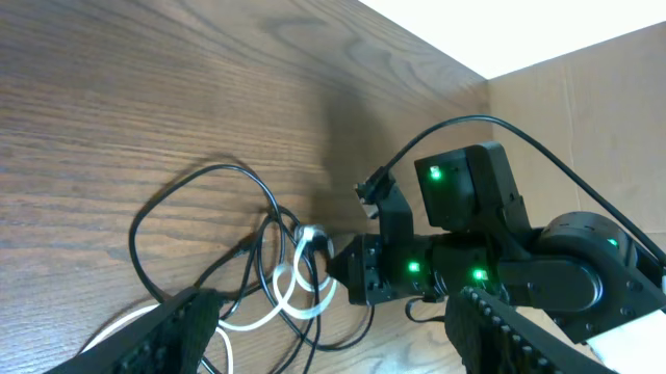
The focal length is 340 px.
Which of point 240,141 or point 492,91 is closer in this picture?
point 240,141

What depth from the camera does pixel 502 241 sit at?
24.4 cm

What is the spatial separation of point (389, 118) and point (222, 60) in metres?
0.29

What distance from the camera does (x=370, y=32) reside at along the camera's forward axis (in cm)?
53.2

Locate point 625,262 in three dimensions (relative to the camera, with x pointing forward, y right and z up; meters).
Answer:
(0.204, 0.177, -0.046)

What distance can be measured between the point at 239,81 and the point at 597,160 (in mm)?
765

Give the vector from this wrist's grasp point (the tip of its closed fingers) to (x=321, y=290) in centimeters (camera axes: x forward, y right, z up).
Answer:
(30.7, -1.6, -8.9)

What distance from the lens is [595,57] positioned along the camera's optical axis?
725 mm

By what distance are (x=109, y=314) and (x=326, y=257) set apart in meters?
0.23

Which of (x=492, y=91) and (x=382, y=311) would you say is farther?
(x=492, y=91)

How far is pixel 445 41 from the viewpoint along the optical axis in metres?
0.68

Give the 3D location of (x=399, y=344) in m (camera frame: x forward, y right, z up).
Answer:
(0.499, 0.094, -0.233)

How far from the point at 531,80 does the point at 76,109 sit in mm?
899

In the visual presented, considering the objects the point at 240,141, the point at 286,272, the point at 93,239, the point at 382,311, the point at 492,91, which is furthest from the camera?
the point at 492,91

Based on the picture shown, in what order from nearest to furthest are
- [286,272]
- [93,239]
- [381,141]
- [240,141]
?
[93,239] → [240,141] → [286,272] → [381,141]

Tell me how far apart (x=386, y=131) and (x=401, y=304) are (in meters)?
0.27

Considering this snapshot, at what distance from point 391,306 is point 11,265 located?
0.42 metres

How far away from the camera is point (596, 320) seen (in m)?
0.21

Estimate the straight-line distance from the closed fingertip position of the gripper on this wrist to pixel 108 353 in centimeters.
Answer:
5.3

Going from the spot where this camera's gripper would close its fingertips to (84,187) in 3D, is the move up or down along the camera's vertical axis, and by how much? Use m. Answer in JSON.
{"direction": "up", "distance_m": 0.034}

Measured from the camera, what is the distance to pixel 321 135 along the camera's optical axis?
0.43 meters

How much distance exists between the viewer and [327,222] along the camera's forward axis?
0.42 meters

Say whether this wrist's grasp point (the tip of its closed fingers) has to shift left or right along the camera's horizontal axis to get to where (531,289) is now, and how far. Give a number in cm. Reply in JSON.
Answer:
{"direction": "right", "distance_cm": 13.0}

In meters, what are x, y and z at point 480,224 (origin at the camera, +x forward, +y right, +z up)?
(0.255, 0.109, -0.028)

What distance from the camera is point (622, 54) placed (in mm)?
695

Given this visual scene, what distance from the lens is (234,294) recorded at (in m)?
0.32

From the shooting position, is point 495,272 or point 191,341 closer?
point 191,341
